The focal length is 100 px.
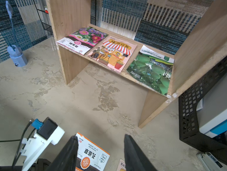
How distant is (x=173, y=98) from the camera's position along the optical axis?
0.908 feet

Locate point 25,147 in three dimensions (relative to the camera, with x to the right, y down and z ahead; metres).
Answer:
(-0.177, 0.115, 0.177)

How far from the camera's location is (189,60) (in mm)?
264

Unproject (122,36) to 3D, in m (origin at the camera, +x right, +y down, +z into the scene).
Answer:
(0.034, -0.189, 0.421)

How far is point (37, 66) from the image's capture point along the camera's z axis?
0.50m

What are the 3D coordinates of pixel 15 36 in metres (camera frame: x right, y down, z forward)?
(-0.530, -0.247, 0.468)

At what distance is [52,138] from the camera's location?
0.617ft

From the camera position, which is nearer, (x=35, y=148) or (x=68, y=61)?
(x=35, y=148)

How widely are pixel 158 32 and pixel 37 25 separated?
780mm

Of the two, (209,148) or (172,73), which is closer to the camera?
(172,73)

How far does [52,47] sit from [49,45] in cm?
3.2

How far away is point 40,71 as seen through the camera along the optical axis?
0.49m

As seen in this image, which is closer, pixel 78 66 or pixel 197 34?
pixel 197 34

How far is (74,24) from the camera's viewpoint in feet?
1.16

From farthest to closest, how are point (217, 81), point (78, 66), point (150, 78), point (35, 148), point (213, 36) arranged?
point (78, 66) > point (217, 81) > point (150, 78) > point (213, 36) > point (35, 148)

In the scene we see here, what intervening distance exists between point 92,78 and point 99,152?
1.152ft

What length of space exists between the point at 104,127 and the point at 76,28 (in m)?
0.38

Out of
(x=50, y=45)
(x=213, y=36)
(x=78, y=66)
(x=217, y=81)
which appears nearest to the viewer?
(x=213, y=36)

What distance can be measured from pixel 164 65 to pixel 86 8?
13.89 inches

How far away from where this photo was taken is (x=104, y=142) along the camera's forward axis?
0.36 metres

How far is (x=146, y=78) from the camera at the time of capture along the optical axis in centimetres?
28.6

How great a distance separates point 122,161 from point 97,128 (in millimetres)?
131

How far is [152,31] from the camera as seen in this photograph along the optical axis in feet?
1.73
